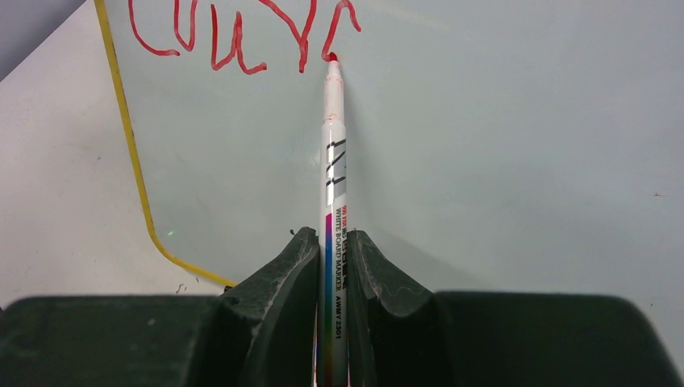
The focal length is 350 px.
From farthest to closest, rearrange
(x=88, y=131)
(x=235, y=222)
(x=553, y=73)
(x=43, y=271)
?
(x=88, y=131) > (x=43, y=271) > (x=235, y=222) > (x=553, y=73)

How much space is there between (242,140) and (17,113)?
36.9 cm

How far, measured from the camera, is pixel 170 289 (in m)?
0.282

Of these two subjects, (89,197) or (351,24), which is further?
(89,197)

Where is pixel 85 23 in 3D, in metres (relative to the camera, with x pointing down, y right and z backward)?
(-0.206, -0.308, -0.420)

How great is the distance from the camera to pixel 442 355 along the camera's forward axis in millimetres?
30

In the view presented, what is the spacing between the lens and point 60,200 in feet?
1.089

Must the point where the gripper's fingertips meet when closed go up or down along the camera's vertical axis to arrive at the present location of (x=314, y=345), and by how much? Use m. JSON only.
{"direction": "down", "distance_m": 0.030}

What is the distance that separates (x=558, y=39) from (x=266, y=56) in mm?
117

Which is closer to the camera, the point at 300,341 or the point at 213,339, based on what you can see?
the point at 213,339

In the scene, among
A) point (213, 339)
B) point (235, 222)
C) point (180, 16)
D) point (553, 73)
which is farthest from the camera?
point (235, 222)

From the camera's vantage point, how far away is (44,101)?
0.384 m

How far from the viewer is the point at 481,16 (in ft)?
0.400

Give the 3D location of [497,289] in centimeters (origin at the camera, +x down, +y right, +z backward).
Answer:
(4.9, 7.9, -17.5)

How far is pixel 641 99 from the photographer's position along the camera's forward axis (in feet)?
0.376

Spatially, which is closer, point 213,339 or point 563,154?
point 213,339

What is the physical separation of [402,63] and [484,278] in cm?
10.8

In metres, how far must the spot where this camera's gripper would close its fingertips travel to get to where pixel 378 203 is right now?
0.035

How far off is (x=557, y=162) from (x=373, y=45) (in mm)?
85

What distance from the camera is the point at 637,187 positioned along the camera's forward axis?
0.126 m

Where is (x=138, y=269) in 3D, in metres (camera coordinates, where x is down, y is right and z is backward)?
(0.064, -0.169, -0.292)

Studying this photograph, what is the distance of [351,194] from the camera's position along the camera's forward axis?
6.99 inches

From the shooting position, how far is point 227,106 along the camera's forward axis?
183 mm

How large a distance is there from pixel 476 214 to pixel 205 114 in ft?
0.487

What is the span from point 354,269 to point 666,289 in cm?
13.4

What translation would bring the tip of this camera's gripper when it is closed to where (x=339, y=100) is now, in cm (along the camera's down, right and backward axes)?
(-5.6, 0.3, 0.8)

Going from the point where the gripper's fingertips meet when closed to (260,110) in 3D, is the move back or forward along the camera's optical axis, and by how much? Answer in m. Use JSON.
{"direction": "forward", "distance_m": 0.026}
